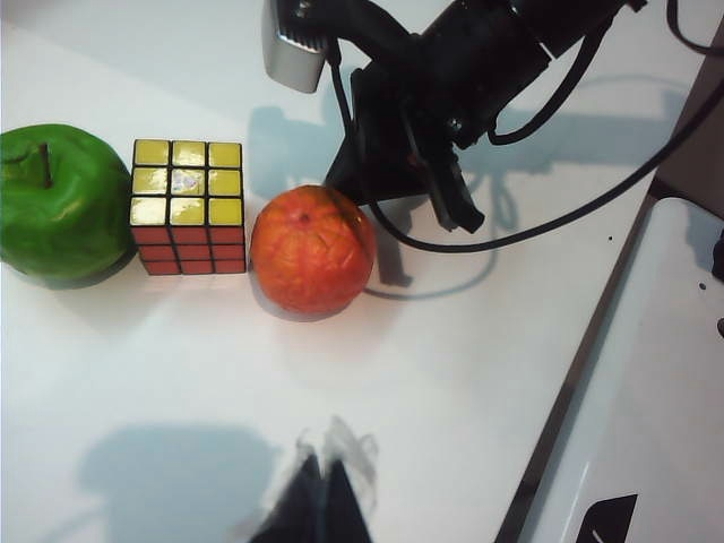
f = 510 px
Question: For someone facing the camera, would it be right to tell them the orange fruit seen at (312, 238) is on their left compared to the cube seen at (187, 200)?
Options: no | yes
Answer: yes

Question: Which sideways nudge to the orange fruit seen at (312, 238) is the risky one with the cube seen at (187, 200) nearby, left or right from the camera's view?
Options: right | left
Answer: left

